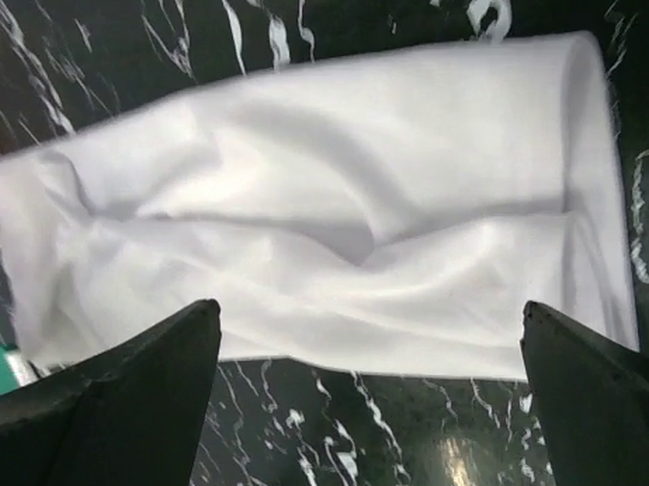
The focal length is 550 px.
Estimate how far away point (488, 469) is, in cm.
30.3
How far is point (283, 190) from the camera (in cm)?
28.9
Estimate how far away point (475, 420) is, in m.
0.29
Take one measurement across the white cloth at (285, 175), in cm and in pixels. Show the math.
Real size ≈ 15.8 cm
Edge pixels: (275, 73), (306, 362)
Size in pixels = √((306 - 275)² + (362 - 73)²) = 291 px
